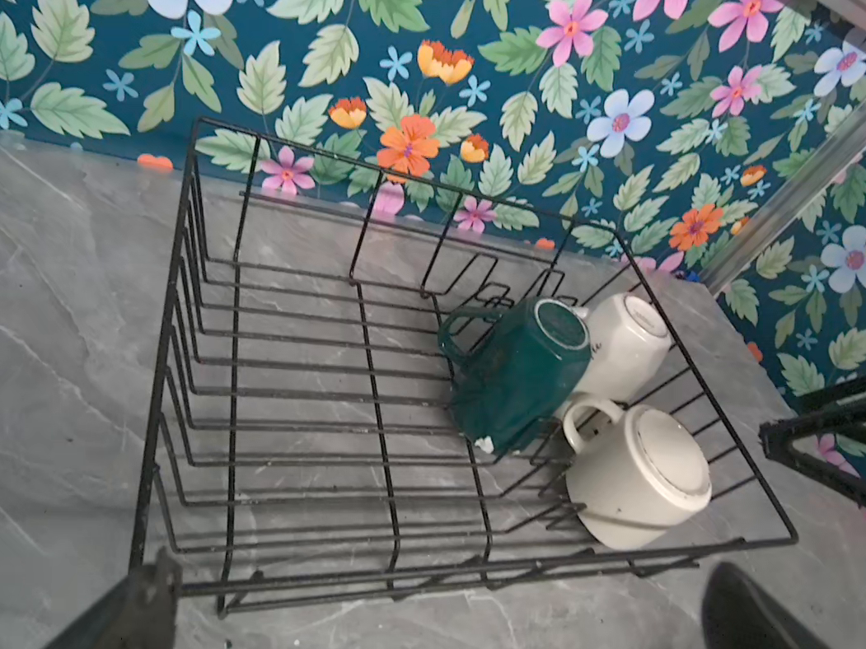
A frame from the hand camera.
Input: To slide the cream mug at (640, 469) to the horizontal centre of the photo, which way should it move, left or right?
Output: left
Input: Is a right pan the correct fix for the cream mug at (640, 469) being off-centre?
Output: yes
